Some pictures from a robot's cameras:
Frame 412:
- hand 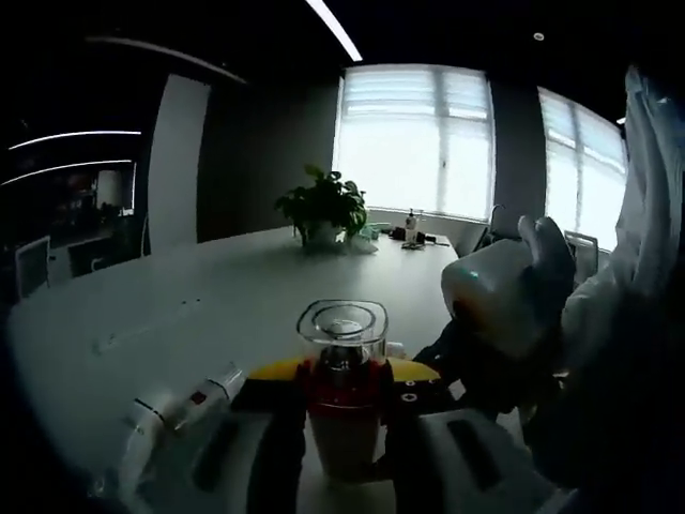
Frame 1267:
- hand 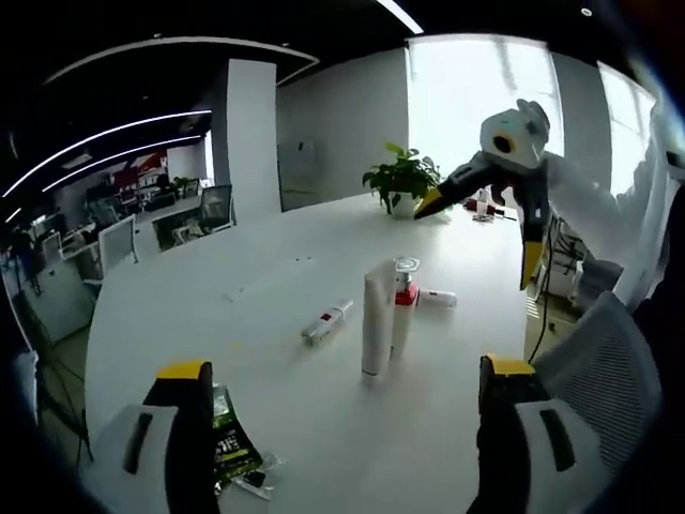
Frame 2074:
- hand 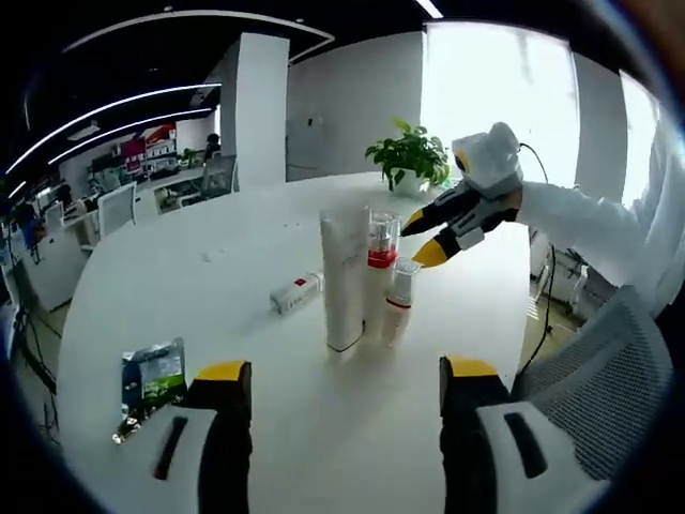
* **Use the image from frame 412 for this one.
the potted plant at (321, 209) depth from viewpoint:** 887 mm.
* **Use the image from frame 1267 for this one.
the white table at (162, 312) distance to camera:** 403 mm.
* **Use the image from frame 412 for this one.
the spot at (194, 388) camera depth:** 194 mm.
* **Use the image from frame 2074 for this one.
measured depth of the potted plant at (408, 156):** 893 mm.
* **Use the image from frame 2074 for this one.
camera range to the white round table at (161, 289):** 331 mm.
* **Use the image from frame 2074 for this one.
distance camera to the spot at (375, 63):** 2111 mm.
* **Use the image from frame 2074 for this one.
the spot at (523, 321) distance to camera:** 302 mm.
